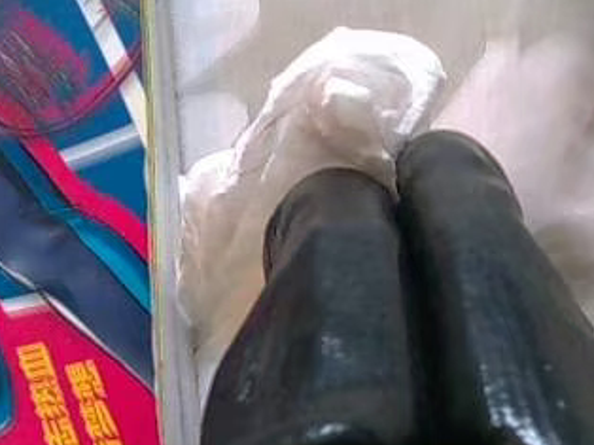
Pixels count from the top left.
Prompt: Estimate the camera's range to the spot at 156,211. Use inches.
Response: 5 in

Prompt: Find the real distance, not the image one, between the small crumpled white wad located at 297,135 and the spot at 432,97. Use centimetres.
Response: 2 cm

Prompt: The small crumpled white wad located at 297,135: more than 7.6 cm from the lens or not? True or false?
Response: True

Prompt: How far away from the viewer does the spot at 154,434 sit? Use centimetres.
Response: 12 cm

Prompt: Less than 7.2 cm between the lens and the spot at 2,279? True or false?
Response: False

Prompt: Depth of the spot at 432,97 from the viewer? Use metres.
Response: 0.11 m

